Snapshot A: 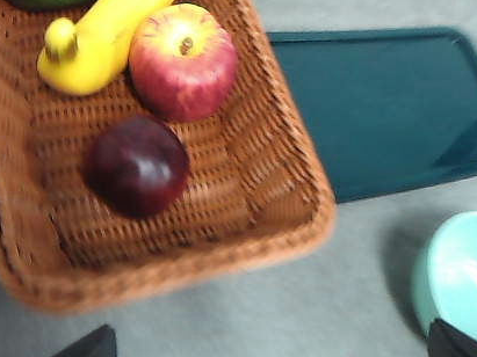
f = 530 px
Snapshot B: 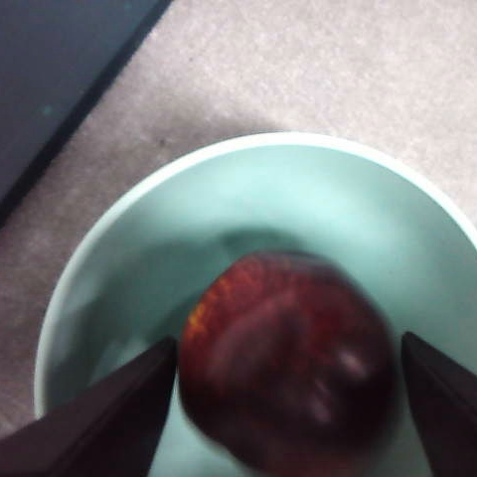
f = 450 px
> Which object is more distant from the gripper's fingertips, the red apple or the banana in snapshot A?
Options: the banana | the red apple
the banana
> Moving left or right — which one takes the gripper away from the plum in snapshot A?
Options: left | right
right
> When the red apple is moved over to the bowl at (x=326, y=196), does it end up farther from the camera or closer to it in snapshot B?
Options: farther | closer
farther
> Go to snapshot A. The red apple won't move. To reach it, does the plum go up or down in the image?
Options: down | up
up
